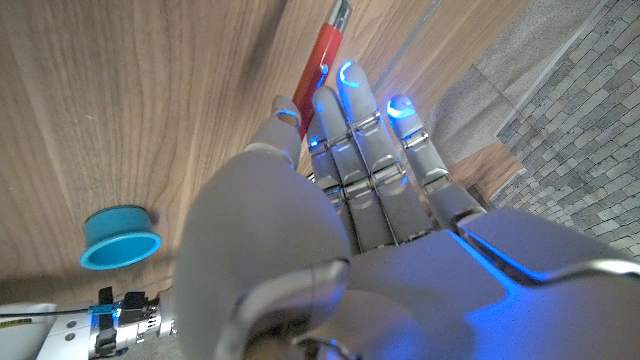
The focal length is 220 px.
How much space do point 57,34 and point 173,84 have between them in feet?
0.216

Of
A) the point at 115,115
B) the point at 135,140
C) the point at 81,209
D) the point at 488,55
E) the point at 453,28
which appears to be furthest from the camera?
the point at 488,55

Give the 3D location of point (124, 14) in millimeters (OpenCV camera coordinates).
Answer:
(-128, -106, 145)

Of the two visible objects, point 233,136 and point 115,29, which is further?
point 233,136

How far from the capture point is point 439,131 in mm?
559

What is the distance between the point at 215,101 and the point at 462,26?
0.387 meters

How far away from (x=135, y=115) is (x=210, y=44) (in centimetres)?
8.9

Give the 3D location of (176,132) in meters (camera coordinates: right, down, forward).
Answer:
(-0.150, -0.056, 0.229)

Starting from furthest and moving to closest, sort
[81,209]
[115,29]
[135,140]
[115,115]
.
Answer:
[81,209] → [135,140] → [115,115] → [115,29]

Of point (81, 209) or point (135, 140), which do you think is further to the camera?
point (81, 209)

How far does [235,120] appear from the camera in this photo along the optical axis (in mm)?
259

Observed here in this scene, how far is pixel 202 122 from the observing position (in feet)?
0.779

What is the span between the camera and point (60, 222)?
239mm

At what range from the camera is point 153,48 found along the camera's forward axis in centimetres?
16.6

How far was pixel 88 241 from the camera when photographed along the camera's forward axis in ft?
0.790

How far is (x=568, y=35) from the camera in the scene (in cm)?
40.5

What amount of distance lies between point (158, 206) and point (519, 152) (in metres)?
0.664

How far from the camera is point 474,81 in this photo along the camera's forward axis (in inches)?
19.69

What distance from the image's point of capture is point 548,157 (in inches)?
17.28

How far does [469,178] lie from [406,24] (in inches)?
15.13

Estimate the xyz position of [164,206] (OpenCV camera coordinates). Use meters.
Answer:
(-0.216, 0.019, 0.306)

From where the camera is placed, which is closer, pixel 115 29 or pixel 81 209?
pixel 115 29

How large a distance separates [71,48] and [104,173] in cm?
11.8
